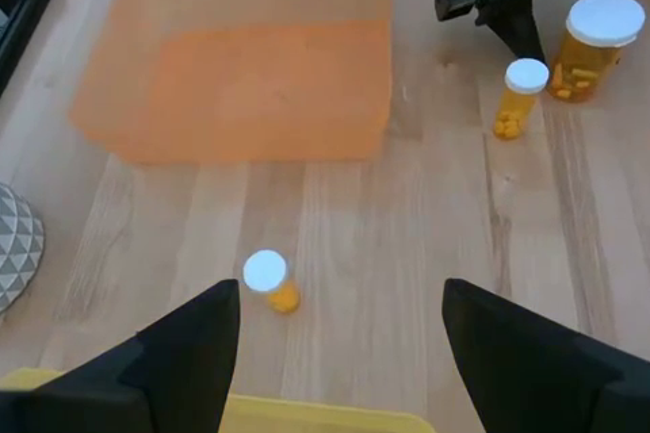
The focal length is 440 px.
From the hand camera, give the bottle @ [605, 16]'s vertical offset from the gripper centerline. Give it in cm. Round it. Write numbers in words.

Up nine centimetres.

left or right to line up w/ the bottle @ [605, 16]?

Right.

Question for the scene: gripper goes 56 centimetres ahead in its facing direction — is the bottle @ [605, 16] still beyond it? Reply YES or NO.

NO.

